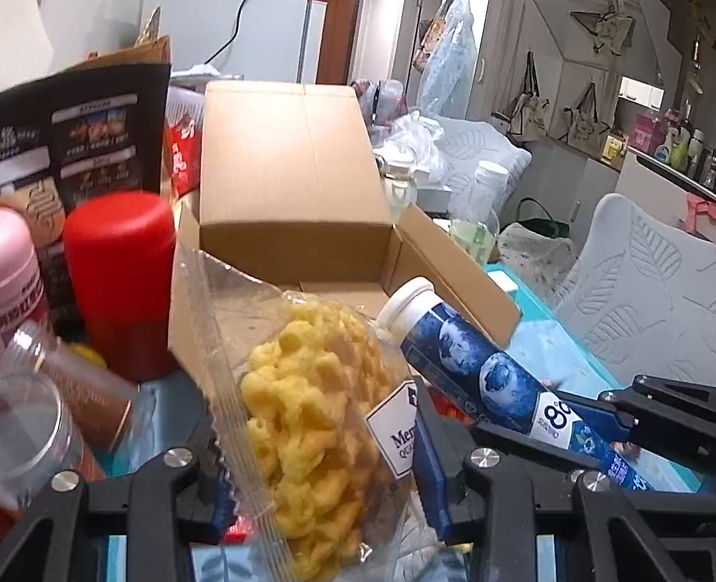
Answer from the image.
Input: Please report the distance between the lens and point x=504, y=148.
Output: 782 mm.
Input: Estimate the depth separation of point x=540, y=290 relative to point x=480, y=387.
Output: 1549 mm.
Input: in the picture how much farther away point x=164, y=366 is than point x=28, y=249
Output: 95 mm.
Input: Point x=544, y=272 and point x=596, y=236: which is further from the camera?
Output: Point x=544, y=272.
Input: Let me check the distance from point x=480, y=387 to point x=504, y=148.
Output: 793 mm.
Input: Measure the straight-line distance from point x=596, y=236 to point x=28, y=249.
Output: 788 mm.
